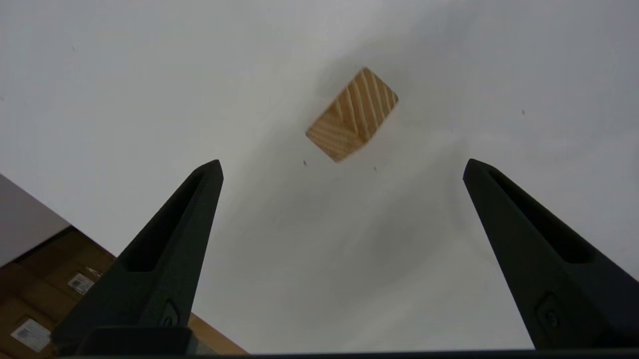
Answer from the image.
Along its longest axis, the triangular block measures 4.8 centimeters.
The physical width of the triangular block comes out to 2.6 centimeters.
